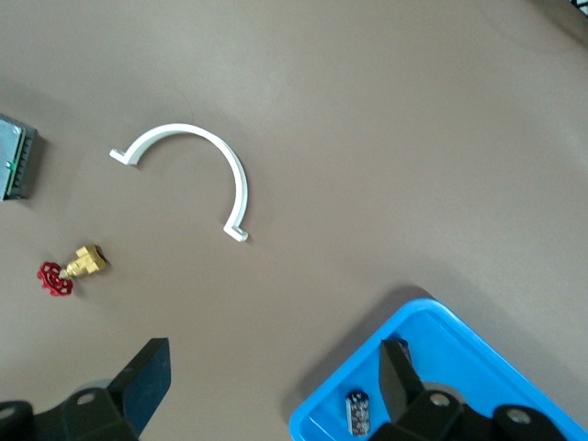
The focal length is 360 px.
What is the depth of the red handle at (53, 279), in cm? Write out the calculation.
Real size ~ 5.1 cm
Edge pixels: (41, 264), (66, 295)
Apparent size = sqrt((66 - 41)**2 + (295 - 264)**2) = 40 px
Distance = focal length * real size / apparent size = 360 * 5.1 / 40 = 45.9 cm
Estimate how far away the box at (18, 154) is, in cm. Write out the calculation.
Real size ~ 10.2 cm
Edge pixels: (18, 121), (18, 198)
Apparent size = 198 - 121 = 77 px
Distance = focal length * real size / apparent size = 360 * 10.2 / 77 = 47.7 cm
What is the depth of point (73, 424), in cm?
9.3
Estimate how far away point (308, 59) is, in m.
0.426
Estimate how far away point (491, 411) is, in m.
0.459
